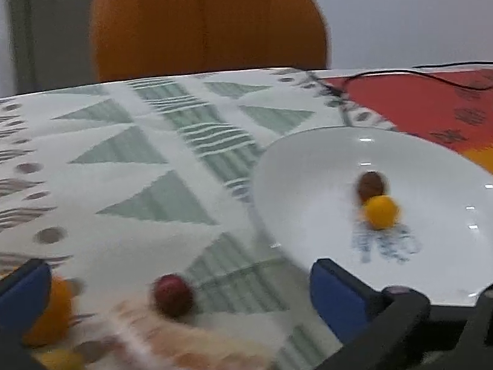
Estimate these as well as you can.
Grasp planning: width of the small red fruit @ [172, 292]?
~0.8 inches.
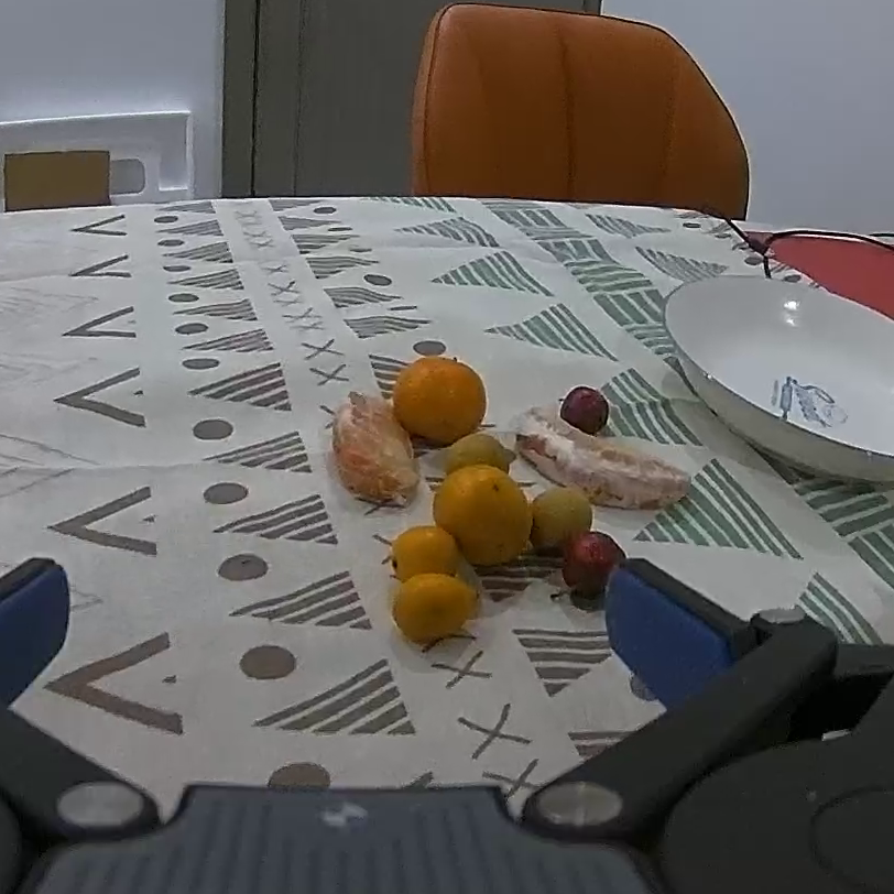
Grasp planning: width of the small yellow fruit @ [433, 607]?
~1.1 inches.
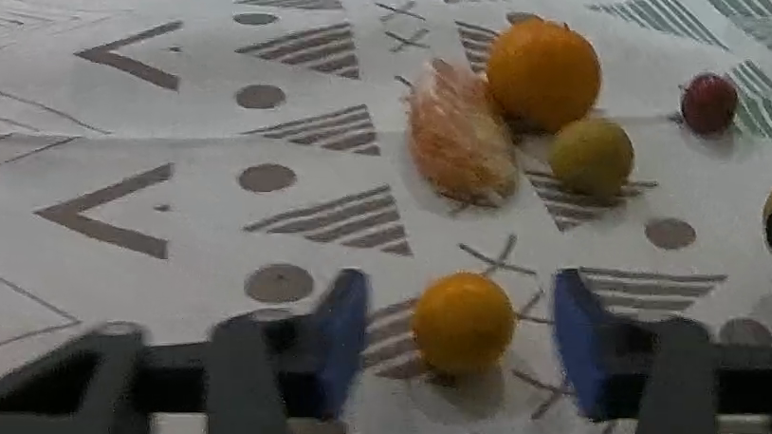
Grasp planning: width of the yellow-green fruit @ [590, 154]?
~1.1 inches.
